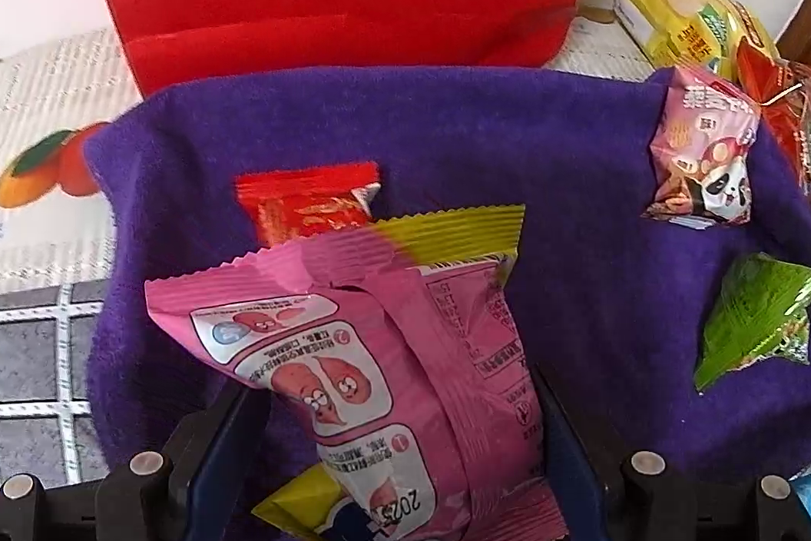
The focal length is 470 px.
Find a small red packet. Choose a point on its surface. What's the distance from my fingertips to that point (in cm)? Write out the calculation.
Where the fingertips would meet: pixel (393, 370), depth ≈ 13.1 cm
Small red packet: pixel (311, 202), depth ≈ 16.9 cm
Forward = object depth − fingertip depth = 16.9 − 13.1 = 3.8 cm
Right of the fingertips ≈ -3.0 cm
Down from the fingertips ≈ -5.1 cm
Total distance = √(forward² + right² + down²) = √(3.8² + (-3.0)² + (-5.1)²) = 7.0 cm
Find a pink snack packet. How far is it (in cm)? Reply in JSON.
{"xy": [372, 374], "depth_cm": 9.3}
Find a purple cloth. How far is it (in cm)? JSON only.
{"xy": [596, 214], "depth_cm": 20.8}
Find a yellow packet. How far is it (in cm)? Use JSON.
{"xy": [448, 233], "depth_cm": 12.9}
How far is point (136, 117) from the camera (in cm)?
16.3
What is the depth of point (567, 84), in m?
0.209
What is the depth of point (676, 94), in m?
0.201
